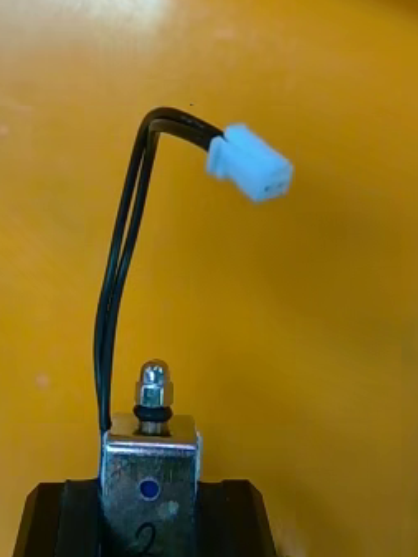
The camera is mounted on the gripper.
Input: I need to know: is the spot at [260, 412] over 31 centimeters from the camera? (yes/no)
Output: No.
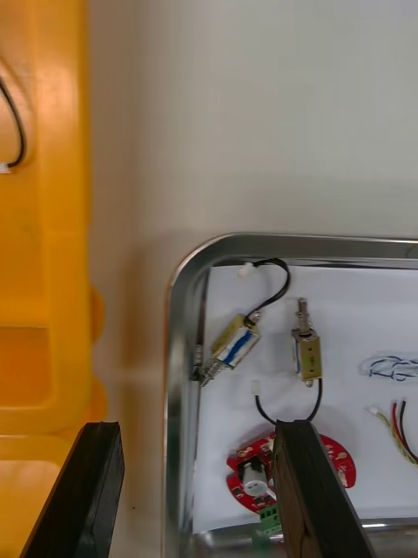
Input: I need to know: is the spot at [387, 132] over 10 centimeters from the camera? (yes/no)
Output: Yes.
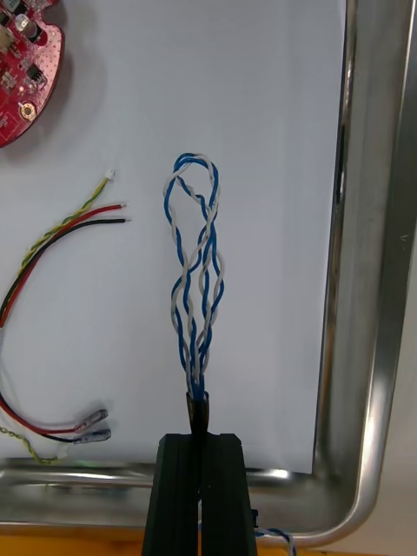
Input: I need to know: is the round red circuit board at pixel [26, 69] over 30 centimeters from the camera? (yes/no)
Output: No.
